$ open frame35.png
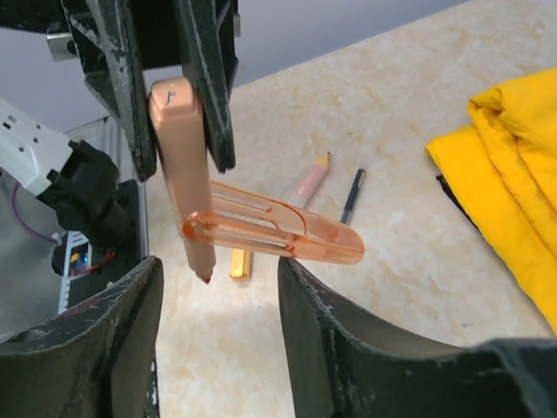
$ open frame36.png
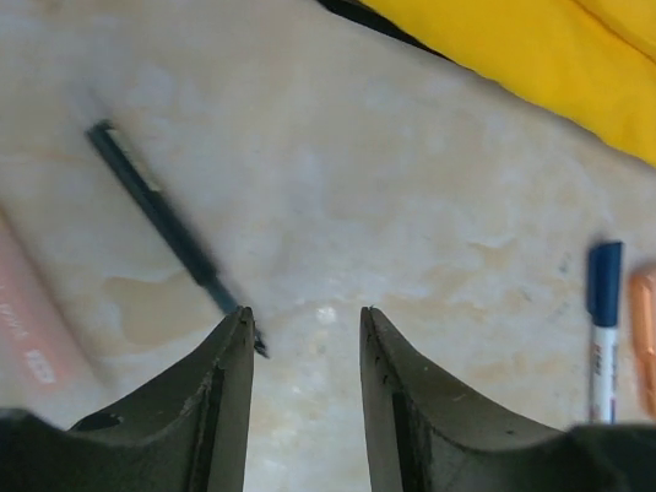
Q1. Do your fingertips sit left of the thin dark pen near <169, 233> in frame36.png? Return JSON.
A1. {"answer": false}

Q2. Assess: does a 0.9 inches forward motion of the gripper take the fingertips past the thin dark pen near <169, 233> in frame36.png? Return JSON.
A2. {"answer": false}

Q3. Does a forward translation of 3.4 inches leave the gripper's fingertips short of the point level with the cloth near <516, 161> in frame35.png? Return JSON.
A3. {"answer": true}

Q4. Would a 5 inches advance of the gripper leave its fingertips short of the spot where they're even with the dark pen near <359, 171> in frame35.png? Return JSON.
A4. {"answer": true}

